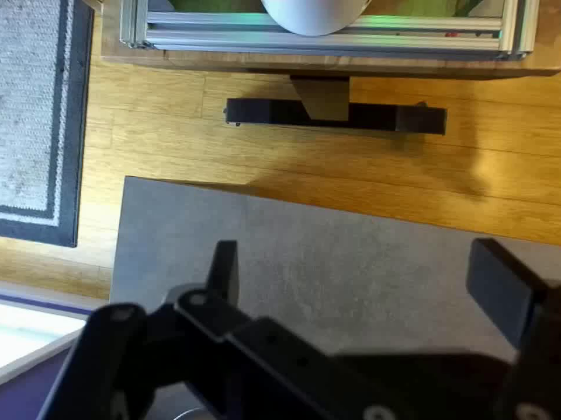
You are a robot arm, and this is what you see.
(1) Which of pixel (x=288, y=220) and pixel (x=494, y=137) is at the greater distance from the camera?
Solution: pixel (x=494, y=137)
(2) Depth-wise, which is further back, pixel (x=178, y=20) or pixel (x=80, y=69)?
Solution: pixel (x=80, y=69)
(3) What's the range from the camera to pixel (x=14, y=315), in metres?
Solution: 1.4
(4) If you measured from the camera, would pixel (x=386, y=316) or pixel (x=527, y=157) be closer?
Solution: pixel (x=386, y=316)
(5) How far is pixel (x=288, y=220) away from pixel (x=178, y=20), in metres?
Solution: 0.3
